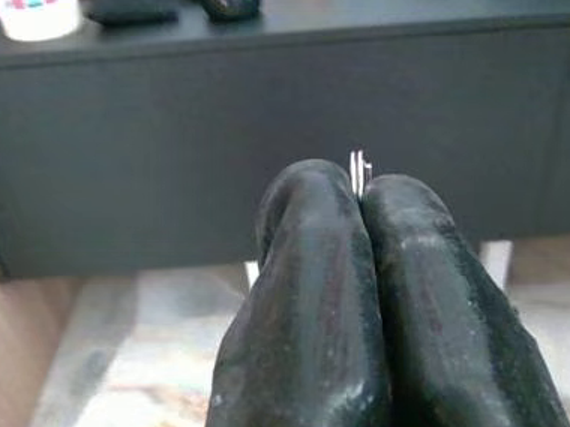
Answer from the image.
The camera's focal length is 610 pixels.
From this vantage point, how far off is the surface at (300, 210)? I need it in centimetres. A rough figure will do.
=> About 7 cm
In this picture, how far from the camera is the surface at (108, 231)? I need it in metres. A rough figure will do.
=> About 0.86 m
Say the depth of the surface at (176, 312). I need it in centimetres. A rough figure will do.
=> About 113 cm
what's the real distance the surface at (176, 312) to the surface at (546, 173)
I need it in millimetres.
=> About 690 mm
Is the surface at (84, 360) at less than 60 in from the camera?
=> Yep
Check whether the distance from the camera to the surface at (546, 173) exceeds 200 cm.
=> Nope
